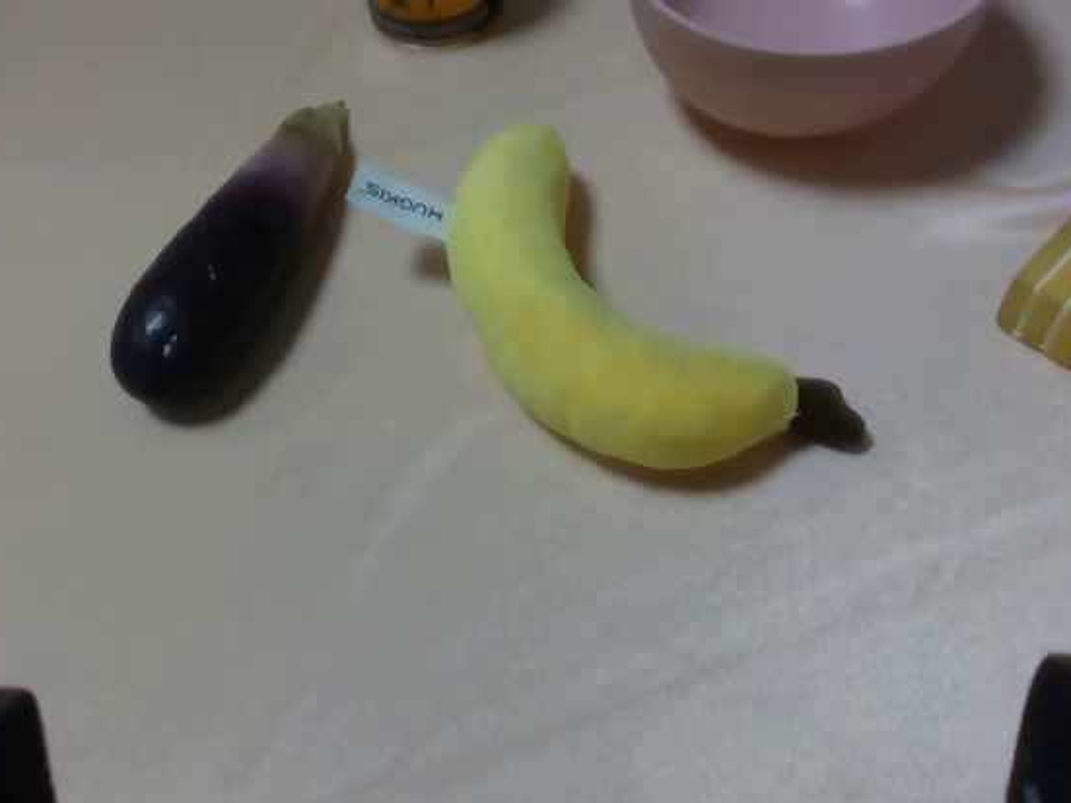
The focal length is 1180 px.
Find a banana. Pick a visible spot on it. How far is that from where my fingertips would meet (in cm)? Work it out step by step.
Where the fingertips would meet: pixel (515, 761), depth ≈ 12.4 cm
Banana: pixel (599, 331), depth ≈ 39.6 cm
Forward = object depth - fingertip depth = 39.6 - 12.4 = 27.2 cm
Right of the fingertips ≈ 3.6 cm
Down from the fingertips ≈ -7.8 cm
Straight-line distance = sqrt(forward^2 + right^2 + down^2) = sqrt(27.2^2 + 3.6^2 + (-7.8)^2) = 28.5 cm
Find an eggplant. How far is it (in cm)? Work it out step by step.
Location: (222, 263)
Edges: (193, 216), (288, 288)
Size in pixels = sqrt((288 - 193)^2 + (288 - 216)^2) = 119 px
Physical size ≈ 4.4 cm
Depth = focal length * physical size / size in pixels = 1180 * 4.4 / 119 = 43.6 cm
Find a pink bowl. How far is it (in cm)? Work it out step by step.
Location: (803, 67)
Edges: (659, 69), (947, 69)
Size in pixels = 947 - 659 = 288 px
Physical size ≈ 10.7 cm
Depth = focal length * physical size / size in pixels = 1180 * 10.7 / 288 = 43.8 cm
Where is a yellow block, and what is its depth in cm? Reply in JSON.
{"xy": [1056, 292], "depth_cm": 41.3}
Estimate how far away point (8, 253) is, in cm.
50.0
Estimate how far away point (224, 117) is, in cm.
53.5
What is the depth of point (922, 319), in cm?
44.2
